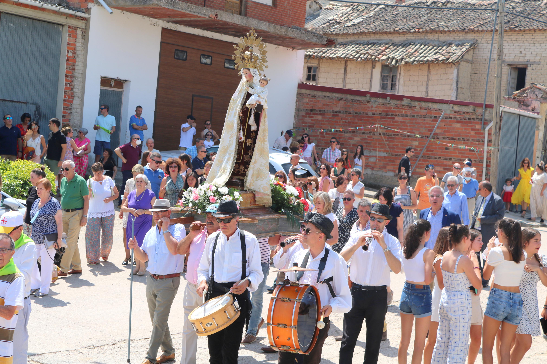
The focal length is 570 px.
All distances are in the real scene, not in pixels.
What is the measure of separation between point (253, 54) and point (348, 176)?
6.93m

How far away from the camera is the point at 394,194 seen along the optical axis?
1058 cm

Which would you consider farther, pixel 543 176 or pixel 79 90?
pixel 543 176

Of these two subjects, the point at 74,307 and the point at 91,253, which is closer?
the point at 74,307

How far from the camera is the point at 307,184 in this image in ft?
35.0

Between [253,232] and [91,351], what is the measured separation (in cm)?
223

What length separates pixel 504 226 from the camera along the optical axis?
5926mm

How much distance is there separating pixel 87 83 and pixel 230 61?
16.9 feet

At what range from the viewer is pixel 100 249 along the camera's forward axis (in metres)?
10.1

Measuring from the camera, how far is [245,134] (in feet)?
23.9

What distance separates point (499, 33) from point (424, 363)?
14.9 meters

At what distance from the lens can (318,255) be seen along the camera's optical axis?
16.4ft

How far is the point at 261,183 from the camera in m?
7.24

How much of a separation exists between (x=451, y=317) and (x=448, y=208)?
4174 millimetres

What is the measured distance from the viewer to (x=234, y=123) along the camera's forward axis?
23.5ft

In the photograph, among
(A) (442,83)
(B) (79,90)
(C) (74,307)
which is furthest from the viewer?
(A) (442,83)

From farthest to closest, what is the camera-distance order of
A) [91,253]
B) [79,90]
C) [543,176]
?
1. [543,176]
2. [79,90]
3. [91,253]

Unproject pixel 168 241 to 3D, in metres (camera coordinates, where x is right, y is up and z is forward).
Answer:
(-1.11, -0.62, 5.98)

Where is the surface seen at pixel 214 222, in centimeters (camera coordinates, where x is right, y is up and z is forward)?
(-61, -42, 586)

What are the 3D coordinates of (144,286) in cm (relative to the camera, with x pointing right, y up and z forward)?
(-204, -166, 898)

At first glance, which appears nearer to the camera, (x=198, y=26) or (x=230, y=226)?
(x=230, y=226)

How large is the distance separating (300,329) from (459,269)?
1920mm

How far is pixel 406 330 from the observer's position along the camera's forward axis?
5.91 meters
